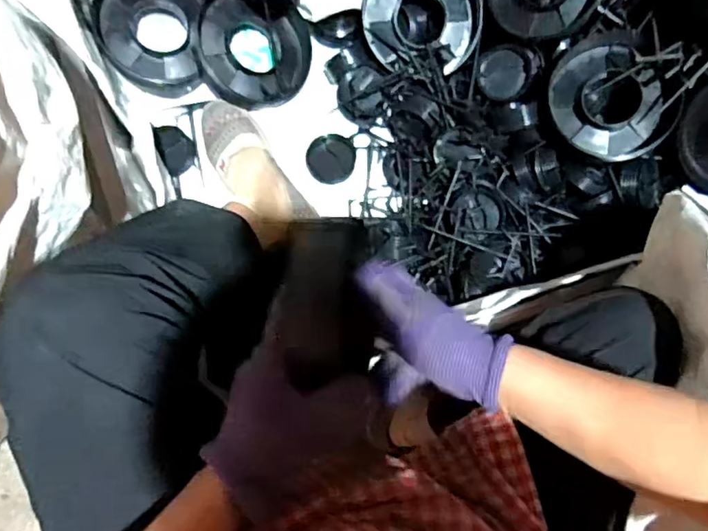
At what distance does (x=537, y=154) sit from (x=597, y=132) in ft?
0.249

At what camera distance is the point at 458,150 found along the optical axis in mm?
715

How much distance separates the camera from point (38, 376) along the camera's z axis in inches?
14.23

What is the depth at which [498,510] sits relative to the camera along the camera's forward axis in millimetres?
423

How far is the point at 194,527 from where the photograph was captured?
325 millimetres

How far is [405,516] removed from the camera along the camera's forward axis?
0.402 metres

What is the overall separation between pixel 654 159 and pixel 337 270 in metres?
0.514

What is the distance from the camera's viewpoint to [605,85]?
67.9 centimetres

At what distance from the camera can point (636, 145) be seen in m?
0.670

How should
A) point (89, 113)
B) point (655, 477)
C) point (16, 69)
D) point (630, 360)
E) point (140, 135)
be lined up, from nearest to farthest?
point (655, 477) → point (16, 69) → point (630, 360) → point (89, 113) → point (140, 135)

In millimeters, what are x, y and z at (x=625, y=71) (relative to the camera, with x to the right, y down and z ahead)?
(329, -233, 661)

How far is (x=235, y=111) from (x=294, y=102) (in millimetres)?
85

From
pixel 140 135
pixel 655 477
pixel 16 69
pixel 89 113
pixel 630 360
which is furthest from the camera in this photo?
pixel 140 135

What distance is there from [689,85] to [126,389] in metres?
0.665

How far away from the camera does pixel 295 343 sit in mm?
367

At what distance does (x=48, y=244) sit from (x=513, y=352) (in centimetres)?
35.6

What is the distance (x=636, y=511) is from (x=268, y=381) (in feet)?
1.026

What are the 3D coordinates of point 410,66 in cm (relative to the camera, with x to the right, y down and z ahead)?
(7.5, -26.0, 73.6)

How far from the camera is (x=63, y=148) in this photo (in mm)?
422

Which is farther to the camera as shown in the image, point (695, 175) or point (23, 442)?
point (695, 175)

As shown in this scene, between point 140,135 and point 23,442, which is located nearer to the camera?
point 23,442

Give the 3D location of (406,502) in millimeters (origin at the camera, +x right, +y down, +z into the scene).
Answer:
(40, 181, 405)

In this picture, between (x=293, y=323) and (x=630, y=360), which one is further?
(x=630, y=360)
